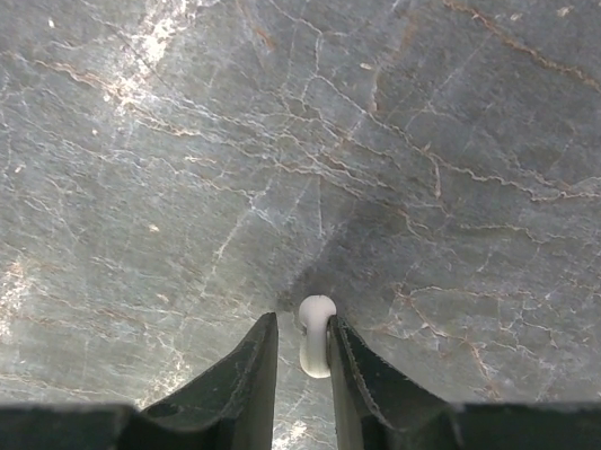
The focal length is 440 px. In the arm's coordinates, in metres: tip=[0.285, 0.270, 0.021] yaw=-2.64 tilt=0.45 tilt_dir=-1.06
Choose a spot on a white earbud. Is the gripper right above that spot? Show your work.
White earbud: at (317, 308)
Spot straight below the gripper: (303, 316)
Offset right in the picture ≈ 0.004 m
Offset up in the picture ≈ 0.003 m
Picture right, in the arm's axes = (cos(yaw), sin(yaw)) = (cos(-2.64), sin(-2.64)) = (-0.877, -0.481)
Picture up, in the arm's axes = (-sin(yaw), cos(yaw)) = (0.481, -0.877)
Move = offset right × picture right + offset up × picture up = 0.004 × (-0.877, -0.481) + 0.003 × (0.481, -0.877) = (-0.002, -0.005) m
Target = tip + move = (0.285, 0.270) + (-0.002, -0.005) = (0.283, 0.265) m
Length of the move = √((-0.002)² + (-0.005)²) = 0.005 m
Lined up (within 0.02 m)? 0.005 < 0.02, so yes
